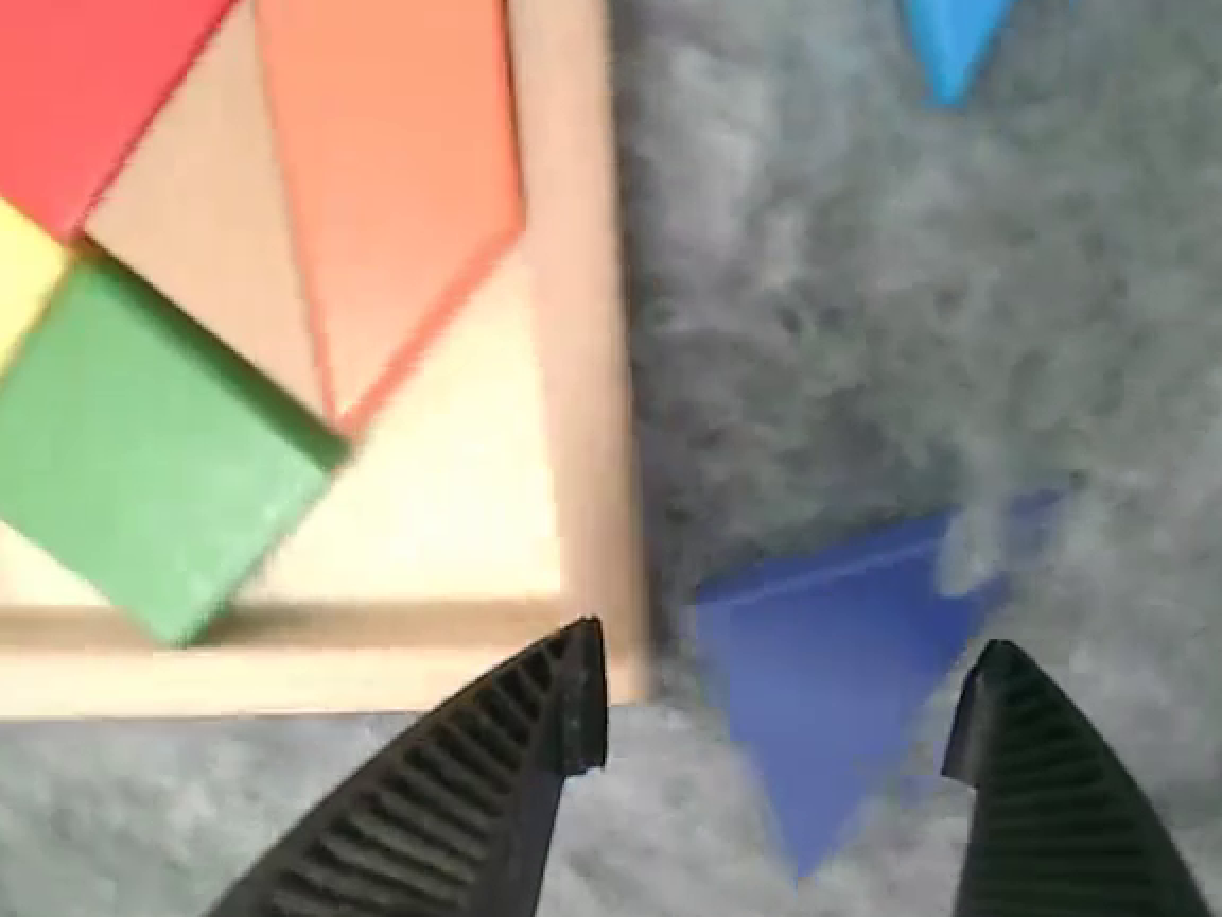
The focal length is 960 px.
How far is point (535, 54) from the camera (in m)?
0.103
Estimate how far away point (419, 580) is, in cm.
13.3
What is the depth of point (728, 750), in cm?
14.2
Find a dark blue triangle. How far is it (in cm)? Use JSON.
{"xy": [843, 663], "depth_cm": 12.7}
